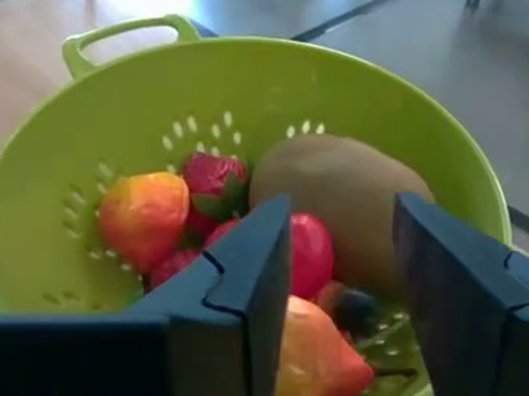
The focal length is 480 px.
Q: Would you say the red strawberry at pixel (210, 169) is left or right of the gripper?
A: left
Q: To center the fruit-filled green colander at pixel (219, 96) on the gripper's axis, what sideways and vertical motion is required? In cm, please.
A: 4.7 left / 0.1 up
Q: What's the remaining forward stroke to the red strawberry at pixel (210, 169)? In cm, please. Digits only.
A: 7.0
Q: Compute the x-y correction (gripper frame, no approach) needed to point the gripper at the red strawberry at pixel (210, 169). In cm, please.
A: 4.7 left / 2.0 down
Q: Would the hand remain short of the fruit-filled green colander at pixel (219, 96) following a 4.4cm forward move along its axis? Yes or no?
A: yes
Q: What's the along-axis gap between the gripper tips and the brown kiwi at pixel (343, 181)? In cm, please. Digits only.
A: 4.2
